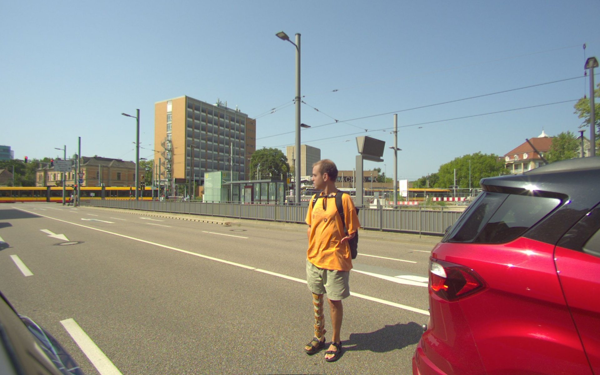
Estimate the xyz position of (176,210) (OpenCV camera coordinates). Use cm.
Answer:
(-854, 164, 2232)

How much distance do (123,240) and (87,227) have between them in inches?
240

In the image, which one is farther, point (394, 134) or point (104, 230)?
point (394, 134)

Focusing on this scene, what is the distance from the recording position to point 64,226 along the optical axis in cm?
1523

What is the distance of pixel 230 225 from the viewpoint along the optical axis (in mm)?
16583

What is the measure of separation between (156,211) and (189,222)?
23.4 ft

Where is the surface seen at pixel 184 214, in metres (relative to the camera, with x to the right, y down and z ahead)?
(-7.71, 1.91, 21.65)

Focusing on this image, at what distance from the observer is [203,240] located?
10451 millimetres

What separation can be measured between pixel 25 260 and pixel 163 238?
3.78 meters

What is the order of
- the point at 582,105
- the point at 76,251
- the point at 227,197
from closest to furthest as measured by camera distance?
the point at 76,251, the point at 227,197, the point at 582,105

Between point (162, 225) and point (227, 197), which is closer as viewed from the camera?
point (162, 225)

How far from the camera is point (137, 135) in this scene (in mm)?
28266

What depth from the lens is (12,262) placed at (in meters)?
6.98

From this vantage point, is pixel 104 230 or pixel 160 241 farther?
pixel 104 230

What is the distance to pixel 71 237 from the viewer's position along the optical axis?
11.1 m

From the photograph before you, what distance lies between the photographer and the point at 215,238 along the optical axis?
431 inches

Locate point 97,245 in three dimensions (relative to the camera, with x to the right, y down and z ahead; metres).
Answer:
(-5.72, 1.67, 9.02)

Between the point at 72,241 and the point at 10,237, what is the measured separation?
140 inches

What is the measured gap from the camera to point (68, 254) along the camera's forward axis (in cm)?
782

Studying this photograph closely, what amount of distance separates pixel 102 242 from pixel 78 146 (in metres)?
40.2

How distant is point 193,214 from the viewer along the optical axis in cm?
2064

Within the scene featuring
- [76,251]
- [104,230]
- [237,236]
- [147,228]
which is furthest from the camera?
[147,228]

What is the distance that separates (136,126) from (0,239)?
1927 centimetres
